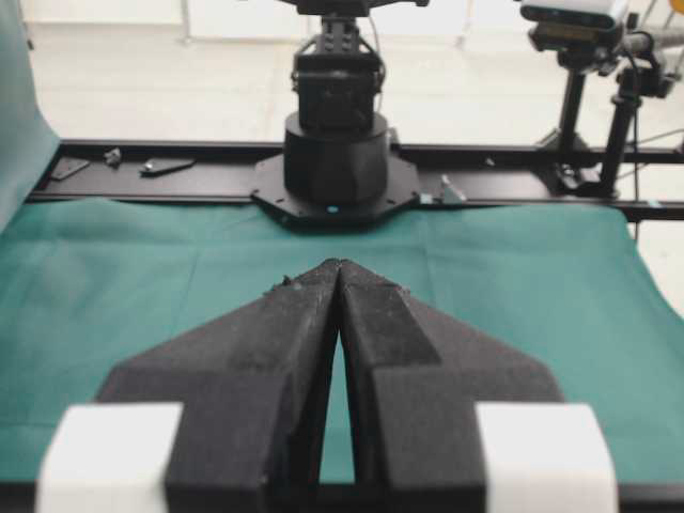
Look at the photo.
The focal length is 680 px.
[request] Quick one: depth of the spot at (399, 95) in cm?
[reply] 289.0 centimeters
[request] What's the distance to the spot at (295, 29) from the camera position in cm?
[reply] 339.5 centimeters
[request] What's the range from the camera to the spot at (564, 280) in cm?
[reply] 60.3 centimeters
[request] Quick one: the spot at (534, 83) or the spot at (608, 156), which is farther out from the camera?
[reply] The spot at (534, 83)
[request] From where this photo was taken, how far away is the spot at (391, 261) in cm?
[reply] 61.3 centimeters
